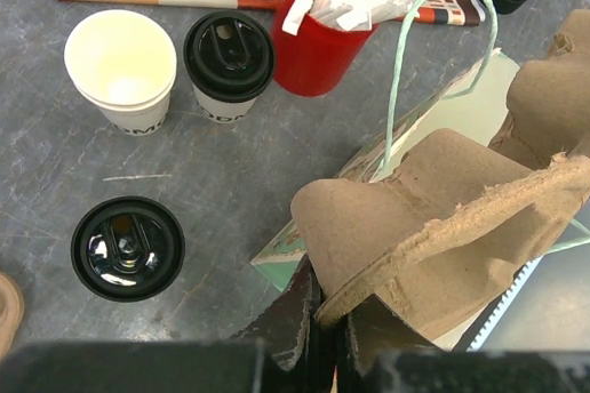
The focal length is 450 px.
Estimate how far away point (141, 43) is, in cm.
39.5
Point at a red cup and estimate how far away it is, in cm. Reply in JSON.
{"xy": [313, 58], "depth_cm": 47.9}
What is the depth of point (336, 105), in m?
0.582
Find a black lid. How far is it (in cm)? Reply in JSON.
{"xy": [128, 246], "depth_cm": 36.5}
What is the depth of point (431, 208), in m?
0.105
